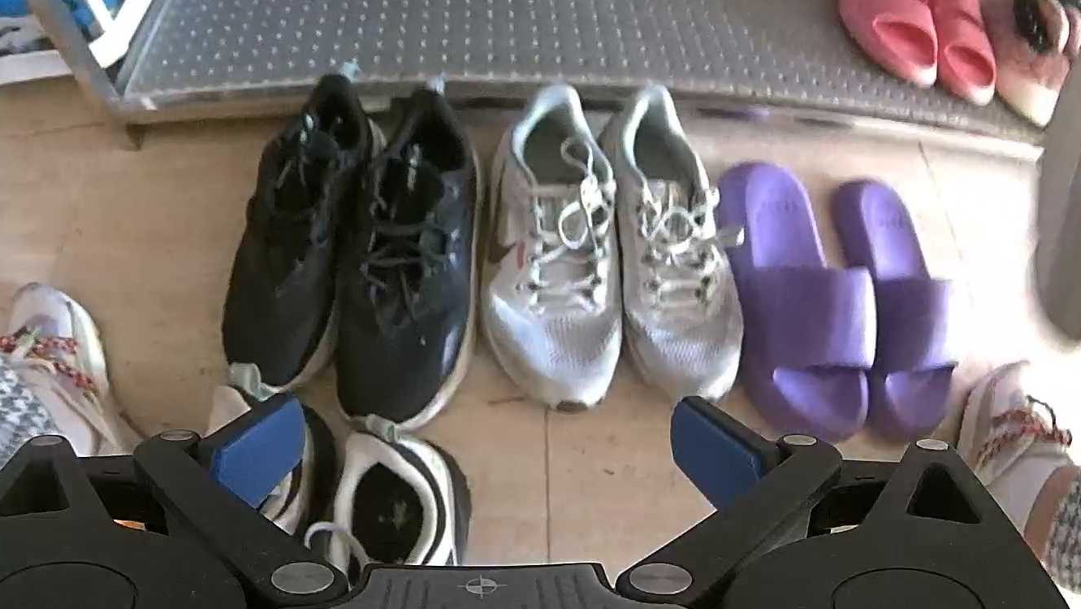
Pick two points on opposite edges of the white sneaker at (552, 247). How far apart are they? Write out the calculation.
Real span ≈ 9.1 cm
Endpoints: (486, 251), (615, 245)
Span in the image = √((615 − 486)² + (251 − 245)²) = 129 px
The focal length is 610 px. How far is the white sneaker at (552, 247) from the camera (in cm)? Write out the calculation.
Distance from the camera = focal length × real span / span in the image = 610 × 9.1 / 129 = 43.0 cm
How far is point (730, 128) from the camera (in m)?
0.54
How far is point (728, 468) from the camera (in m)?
0.11
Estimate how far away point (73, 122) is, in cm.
54.4
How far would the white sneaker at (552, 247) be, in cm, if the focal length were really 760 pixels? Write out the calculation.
Distance from the camera = focal length × real span / span in the image = 760 × 9.1 / 129 = 53.6 cm
